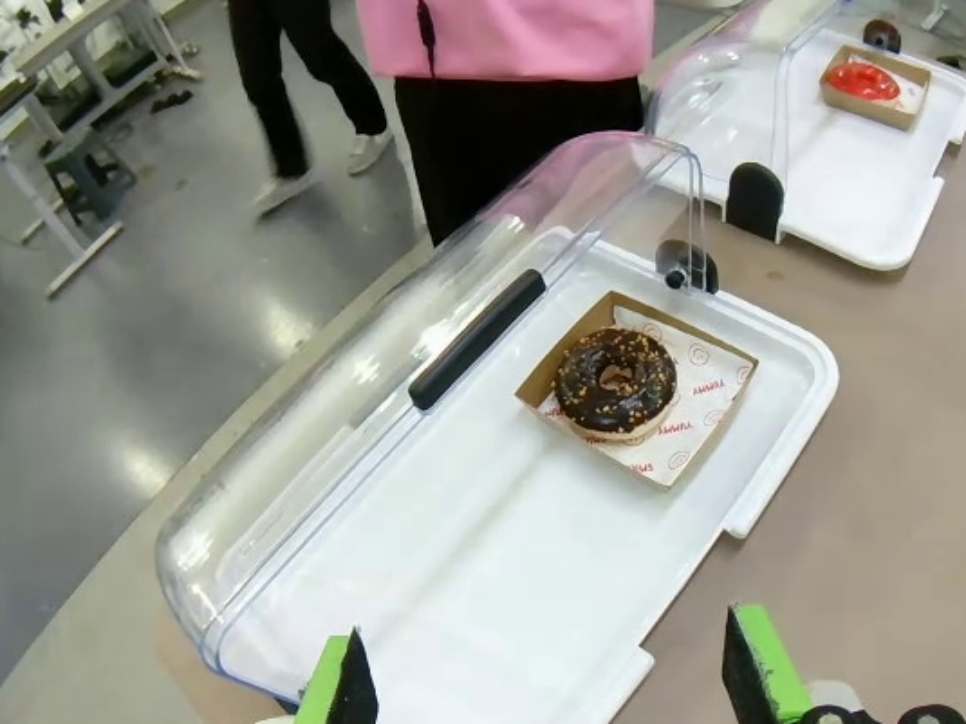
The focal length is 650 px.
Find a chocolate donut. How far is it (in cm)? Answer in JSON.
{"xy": [614, 381], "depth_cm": 49.3}
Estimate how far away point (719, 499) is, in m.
0.453
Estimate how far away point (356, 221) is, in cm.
218.5
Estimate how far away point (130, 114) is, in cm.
331.1
